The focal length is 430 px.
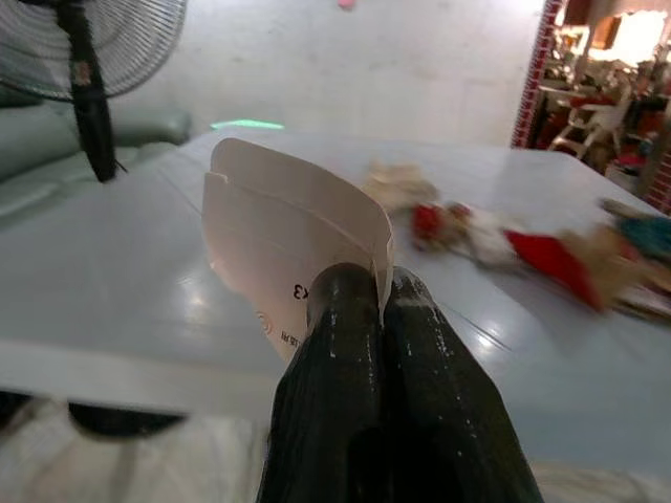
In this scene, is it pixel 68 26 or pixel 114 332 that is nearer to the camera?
pixel 114 332

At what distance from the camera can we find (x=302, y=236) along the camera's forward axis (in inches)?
4.54

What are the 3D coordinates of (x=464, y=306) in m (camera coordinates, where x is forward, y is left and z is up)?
(0.341, -0.100, -0.044)

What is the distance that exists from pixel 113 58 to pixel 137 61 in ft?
0.164

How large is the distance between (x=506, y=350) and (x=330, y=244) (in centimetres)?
22.9

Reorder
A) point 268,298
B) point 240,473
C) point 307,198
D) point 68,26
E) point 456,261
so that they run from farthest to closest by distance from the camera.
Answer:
point 240,473, point 68,26, point 456,261, point 268,298, point 307,198

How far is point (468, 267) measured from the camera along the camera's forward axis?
1.321ft

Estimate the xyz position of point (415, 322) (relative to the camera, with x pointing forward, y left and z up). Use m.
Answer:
(0.071, -0.013, -0.012)

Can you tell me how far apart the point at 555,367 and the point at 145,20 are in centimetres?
84.3

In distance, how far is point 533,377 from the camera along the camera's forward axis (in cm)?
26.9

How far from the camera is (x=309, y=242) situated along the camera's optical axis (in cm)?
11.4

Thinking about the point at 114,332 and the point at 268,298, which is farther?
the point at 114,332

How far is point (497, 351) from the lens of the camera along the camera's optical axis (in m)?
0.290

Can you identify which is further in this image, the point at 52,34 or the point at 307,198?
the point at 52,34

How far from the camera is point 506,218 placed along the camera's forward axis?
50.8 cm

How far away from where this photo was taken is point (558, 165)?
0.892m

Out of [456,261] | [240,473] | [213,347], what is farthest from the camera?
[240,473]

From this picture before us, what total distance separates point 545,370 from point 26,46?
962 mm

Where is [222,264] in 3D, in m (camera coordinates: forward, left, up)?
(0.147, 0.040, -0.005)

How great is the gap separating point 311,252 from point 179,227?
1.207 feet

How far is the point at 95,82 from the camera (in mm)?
832

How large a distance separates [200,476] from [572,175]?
1.037 metres

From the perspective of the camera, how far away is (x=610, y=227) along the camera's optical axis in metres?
0.438
